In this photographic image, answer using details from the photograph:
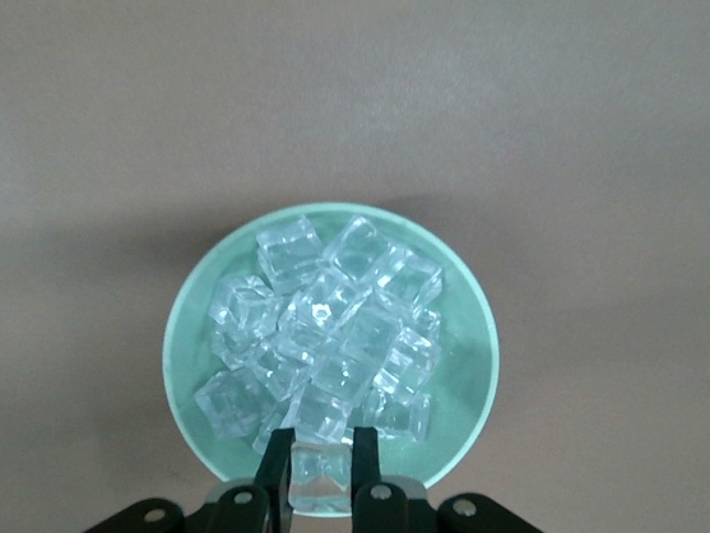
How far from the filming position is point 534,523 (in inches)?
10.79

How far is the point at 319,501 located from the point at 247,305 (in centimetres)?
8.3

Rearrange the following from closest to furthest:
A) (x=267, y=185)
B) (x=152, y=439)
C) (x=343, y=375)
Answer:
(x=343, y=375) < (x=267, y=185) < (x=152, y=439)

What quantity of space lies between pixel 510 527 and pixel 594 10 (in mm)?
219

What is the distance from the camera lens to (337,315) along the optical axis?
0.208 meters

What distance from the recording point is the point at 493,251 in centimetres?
24.2

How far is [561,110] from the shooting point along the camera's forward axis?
229 mm

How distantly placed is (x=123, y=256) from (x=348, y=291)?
0.115m

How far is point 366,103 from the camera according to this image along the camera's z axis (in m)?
0.226

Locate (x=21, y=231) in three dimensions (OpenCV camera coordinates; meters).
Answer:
(-0.159, -0.017, 0.234)

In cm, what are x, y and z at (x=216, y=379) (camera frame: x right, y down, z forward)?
(-5.9, 4.8, 20.9)

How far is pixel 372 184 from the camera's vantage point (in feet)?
0.766

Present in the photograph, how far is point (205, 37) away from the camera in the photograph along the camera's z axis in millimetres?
218

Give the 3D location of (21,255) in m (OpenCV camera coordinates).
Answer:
(-0.161, -0.005, 0.236)

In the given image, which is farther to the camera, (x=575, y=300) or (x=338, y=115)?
(x=575, y=300)

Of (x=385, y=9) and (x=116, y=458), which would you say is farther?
(x=116, y=458)

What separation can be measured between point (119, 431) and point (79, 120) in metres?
0.157

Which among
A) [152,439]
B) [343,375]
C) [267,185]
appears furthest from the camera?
[152,439]

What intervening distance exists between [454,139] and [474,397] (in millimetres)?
116

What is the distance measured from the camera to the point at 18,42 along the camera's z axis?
0.217m

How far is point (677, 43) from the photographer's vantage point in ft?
0.735

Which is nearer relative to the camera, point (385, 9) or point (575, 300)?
point (385, 9)

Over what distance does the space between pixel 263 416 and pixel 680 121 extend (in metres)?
0.235
